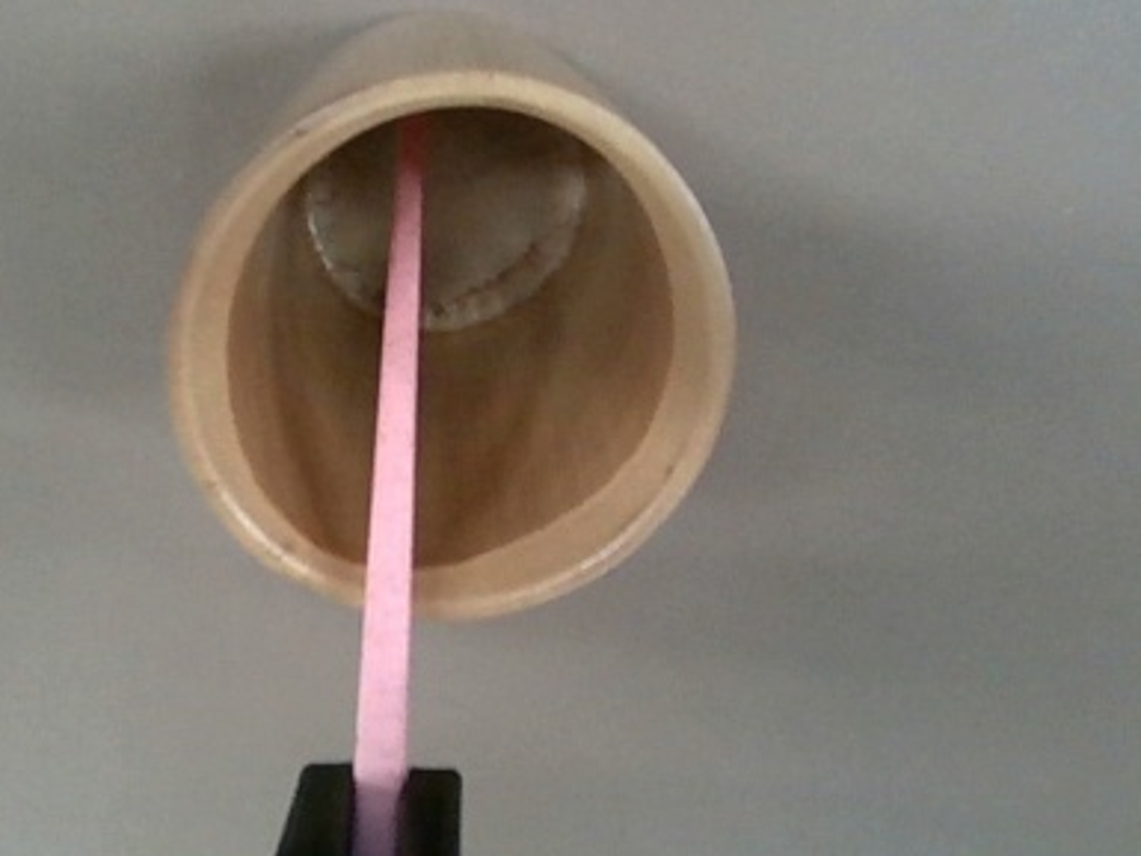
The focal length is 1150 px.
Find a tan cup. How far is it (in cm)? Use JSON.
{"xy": [582, 324], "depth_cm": 22.5}
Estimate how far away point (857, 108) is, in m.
0.271
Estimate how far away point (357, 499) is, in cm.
19.9
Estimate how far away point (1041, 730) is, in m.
0.349
